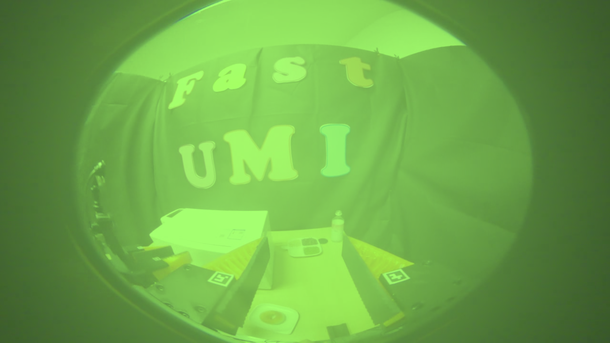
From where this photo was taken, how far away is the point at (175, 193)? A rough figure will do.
approx. 0.71 m
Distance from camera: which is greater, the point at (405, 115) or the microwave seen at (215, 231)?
the point at (405, 115)
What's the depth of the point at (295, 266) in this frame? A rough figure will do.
approx. 0.52 m
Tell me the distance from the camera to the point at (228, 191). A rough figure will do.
approx. 0.74 m
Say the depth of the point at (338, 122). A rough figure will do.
approx. 0.72 m
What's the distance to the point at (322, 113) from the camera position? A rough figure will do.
approx. 0.71 m
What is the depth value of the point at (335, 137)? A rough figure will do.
approx. 0.73 m
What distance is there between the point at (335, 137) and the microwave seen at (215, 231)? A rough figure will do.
approx. 0.69 m
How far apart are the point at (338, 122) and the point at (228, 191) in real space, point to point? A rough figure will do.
approx. 0.71 m
